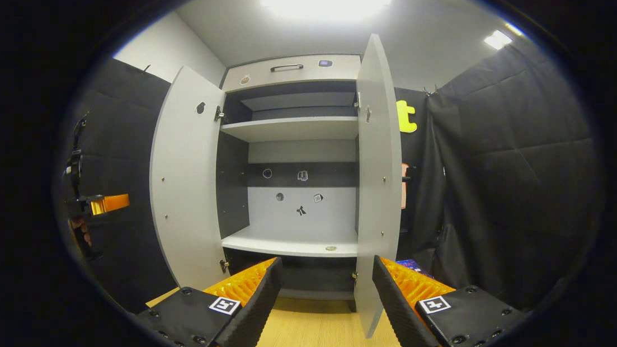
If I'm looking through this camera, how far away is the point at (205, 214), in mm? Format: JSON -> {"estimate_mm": 478}
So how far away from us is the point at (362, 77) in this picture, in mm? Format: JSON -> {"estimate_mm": 388}
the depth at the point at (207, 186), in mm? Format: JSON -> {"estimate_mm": 496}
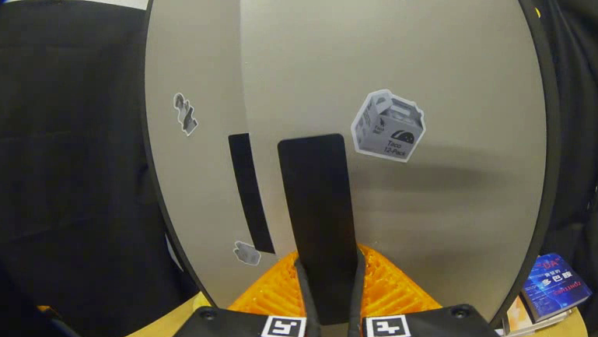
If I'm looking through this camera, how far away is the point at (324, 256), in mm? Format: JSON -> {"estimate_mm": 133}
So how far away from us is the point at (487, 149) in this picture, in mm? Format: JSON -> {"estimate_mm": 125}
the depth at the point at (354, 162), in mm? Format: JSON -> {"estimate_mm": 147}
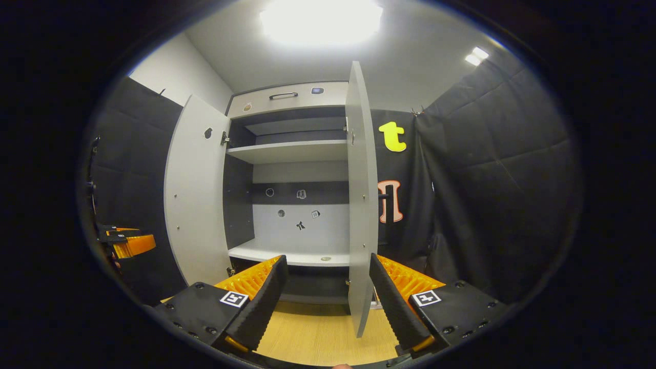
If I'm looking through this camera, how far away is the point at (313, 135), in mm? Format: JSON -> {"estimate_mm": 724}
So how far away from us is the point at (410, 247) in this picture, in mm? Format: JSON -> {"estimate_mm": 941}
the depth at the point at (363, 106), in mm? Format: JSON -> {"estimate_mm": 254}
